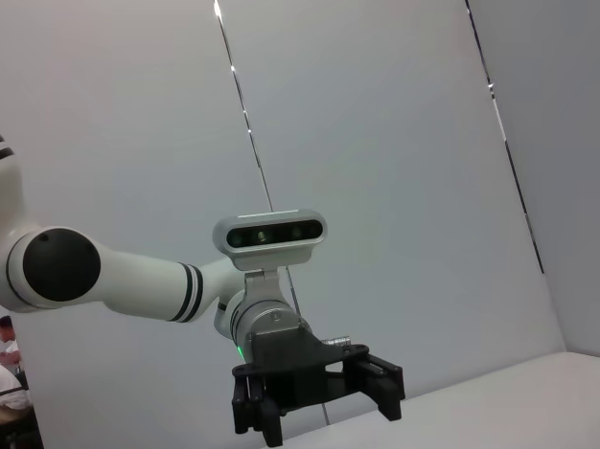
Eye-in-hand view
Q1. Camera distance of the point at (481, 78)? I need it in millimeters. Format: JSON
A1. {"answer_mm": 951}

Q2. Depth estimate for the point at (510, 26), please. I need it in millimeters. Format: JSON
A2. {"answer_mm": 861}

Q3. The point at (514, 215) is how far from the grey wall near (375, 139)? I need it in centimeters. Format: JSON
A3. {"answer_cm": 25.9}

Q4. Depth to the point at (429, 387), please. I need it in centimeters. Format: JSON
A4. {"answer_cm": 91.9}

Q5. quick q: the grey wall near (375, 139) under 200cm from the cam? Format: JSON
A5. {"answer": true}

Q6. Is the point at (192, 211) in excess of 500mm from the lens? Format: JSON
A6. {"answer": true}

